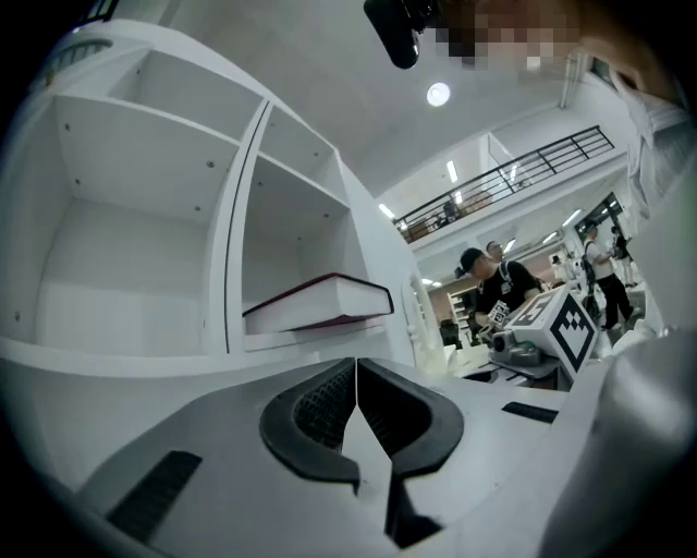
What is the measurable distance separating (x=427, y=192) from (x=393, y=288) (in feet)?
13.060

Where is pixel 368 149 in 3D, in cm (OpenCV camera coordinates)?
(38.2, -301.5, 325.5)

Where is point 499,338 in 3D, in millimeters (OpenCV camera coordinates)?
(164, 66, 142)

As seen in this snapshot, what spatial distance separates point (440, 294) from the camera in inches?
159.68

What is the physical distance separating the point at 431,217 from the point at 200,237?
165.45 inches

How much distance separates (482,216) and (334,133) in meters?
3.561

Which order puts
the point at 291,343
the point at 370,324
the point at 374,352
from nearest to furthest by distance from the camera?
the point at 291,343 < the point at 370,324 < the point at 374,352

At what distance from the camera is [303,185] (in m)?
0.315

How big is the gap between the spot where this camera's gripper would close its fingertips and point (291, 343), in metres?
0.100

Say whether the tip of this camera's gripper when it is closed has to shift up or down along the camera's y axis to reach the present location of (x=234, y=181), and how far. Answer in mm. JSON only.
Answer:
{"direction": "up", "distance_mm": 187}

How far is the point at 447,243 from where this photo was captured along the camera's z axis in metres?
3.130

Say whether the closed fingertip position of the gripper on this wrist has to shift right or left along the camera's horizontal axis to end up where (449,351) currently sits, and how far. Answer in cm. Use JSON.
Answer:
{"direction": "right", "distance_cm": 84.8}

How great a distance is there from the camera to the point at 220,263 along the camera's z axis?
0.142 metres

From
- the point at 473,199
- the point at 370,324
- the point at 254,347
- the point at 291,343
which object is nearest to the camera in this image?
the point at 254,347

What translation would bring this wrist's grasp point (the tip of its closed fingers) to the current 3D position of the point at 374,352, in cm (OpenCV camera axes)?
(4.1, 11.1, 24.1)

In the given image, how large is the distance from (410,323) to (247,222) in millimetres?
1064

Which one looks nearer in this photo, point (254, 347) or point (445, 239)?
point (254, 347)

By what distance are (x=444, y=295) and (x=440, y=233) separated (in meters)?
1.705

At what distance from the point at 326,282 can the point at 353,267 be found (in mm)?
229

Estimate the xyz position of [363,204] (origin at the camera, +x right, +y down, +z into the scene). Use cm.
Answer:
(8.8, -60.2, 125.5)

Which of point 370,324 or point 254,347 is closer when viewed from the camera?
point 254,347

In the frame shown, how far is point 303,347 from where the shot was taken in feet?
0.599

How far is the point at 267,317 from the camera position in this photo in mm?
215

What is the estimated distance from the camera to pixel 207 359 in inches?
4.08

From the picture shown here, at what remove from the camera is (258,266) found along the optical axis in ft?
1.350

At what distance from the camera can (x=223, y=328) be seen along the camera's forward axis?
12.6cm

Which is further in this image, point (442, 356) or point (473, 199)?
point (473, 199)
